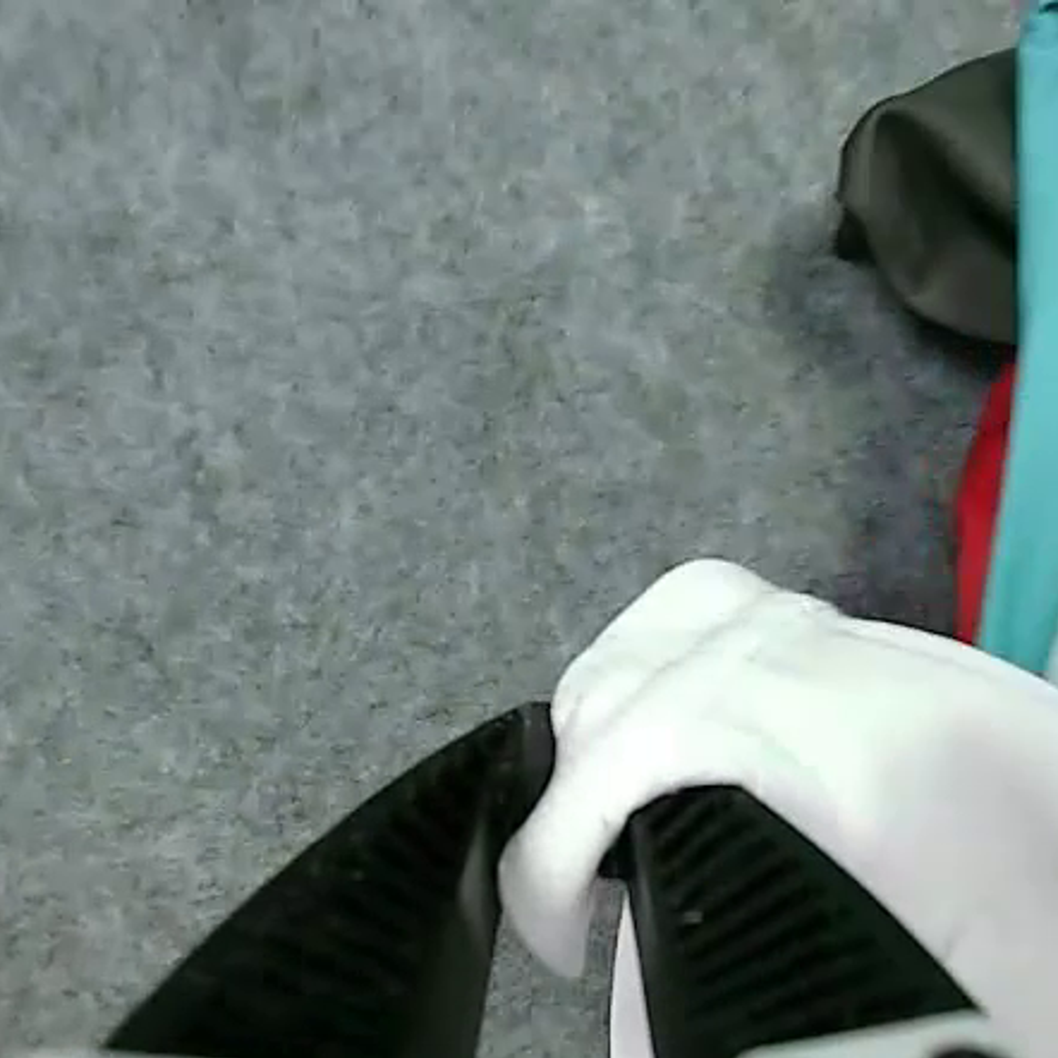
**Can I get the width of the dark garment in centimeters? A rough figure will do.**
3 cm

